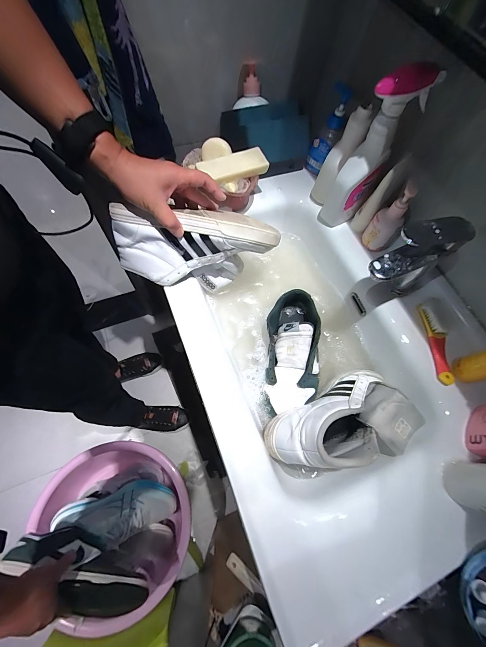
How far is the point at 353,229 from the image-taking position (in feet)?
1.957

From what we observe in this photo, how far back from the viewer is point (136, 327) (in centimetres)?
130.5

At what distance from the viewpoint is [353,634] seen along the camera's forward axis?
12.68 inches

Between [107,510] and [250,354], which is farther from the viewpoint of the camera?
[107,510]

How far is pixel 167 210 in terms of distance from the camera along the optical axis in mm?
400

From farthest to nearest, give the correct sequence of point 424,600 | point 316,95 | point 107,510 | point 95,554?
point 316,95, point 107,510, point 95,554, point 424,600

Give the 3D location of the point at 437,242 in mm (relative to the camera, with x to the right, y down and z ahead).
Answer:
(283, -118, 394)

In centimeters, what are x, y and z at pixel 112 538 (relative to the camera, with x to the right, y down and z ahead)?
(-31.4, 51.7, 65.0)

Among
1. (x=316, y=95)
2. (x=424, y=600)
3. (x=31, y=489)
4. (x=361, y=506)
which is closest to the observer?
(x=361, y=506)

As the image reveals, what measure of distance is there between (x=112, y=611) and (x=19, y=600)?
8.83 inches

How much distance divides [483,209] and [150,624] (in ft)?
3.659

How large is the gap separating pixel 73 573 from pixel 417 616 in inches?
23.37

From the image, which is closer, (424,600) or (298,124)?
(424,600)

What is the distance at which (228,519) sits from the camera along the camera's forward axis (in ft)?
3.400

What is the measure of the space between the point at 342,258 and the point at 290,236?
0.461 feet

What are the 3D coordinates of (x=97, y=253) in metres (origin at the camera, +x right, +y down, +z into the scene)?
(-0.780, -0.375, 1.457)

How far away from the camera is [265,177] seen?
0.633 metres

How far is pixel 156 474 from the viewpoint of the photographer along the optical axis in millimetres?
821

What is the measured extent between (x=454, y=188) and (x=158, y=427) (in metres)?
1.183

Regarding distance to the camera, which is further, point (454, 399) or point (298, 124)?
point (298, 124)

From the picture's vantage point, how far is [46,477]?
42.33 inches

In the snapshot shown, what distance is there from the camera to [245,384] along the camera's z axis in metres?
0.514

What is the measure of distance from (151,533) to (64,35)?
41.82 inches
